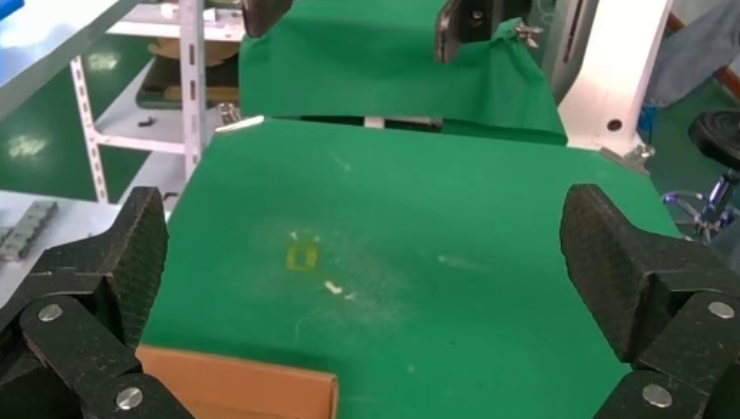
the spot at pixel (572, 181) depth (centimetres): 86
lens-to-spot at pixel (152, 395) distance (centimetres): 9
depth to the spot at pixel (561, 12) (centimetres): 193
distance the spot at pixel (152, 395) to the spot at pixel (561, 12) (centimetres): 204
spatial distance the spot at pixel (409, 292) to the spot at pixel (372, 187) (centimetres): 19
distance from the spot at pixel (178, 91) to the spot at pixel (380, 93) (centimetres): 74
